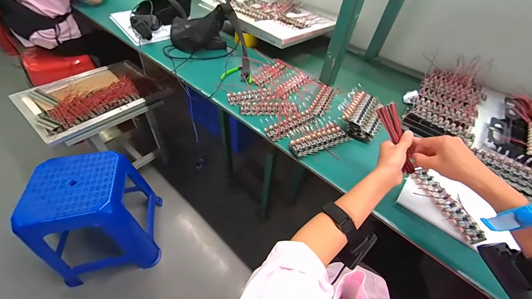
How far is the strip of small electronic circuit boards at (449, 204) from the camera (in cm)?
45.2
